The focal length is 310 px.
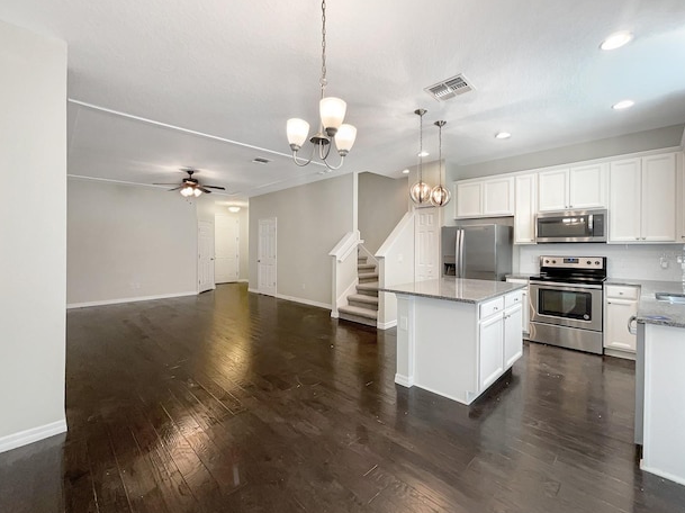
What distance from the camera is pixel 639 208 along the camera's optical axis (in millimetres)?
3767

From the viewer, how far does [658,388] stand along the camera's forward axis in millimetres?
1822

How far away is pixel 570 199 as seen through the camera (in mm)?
4214

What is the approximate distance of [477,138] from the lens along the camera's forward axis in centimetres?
421

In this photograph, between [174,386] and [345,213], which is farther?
[345,213]

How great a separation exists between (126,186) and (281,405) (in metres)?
7.06

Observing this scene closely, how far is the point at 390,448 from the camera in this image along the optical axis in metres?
2.06

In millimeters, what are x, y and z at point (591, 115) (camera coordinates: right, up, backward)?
(2802, 1594, -3463)

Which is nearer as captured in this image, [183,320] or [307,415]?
[307,415]

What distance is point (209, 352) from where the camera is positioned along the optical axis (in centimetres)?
388

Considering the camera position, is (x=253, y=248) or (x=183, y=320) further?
(x=253, y=248)

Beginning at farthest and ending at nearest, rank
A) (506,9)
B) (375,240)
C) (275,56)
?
(375,240)
(275,56)
(506,9)

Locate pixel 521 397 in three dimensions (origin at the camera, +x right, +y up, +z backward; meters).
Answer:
(1.61, -1.27, -2.76)

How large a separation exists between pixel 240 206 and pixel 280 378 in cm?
846

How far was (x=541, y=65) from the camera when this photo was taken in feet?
8.23

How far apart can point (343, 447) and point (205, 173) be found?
18.9ft

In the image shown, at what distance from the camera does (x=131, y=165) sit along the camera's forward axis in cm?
550

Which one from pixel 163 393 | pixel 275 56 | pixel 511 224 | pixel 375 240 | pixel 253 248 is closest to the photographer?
pixel 275 56

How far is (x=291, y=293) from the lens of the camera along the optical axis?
7.66 metres

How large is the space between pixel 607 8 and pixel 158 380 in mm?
4650

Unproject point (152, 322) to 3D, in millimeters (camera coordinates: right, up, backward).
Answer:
(-3360, -1160, -5368)

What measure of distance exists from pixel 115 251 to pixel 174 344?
428 cm

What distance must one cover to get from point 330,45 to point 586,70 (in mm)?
2163
